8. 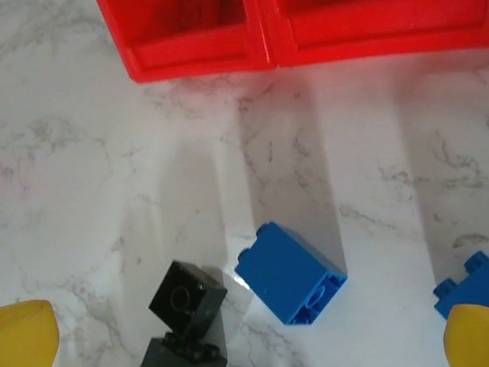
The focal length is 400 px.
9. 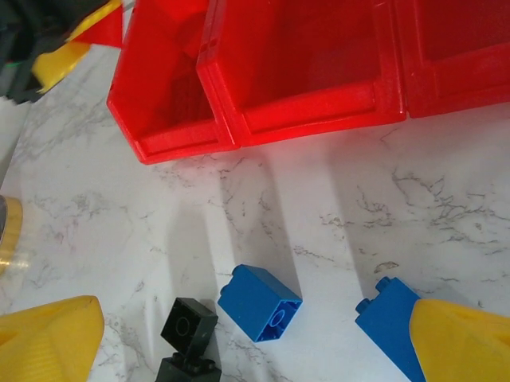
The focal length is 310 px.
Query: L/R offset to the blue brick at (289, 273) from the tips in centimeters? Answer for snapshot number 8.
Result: 1.7cm right
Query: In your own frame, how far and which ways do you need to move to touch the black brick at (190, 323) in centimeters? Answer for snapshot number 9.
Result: 4.9cm left, 11.0cm down, 9.8cm forward
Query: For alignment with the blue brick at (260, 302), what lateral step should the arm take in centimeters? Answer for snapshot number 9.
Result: 0.2cm right
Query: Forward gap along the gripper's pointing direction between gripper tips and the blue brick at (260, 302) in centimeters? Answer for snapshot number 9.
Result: ~7.8cm
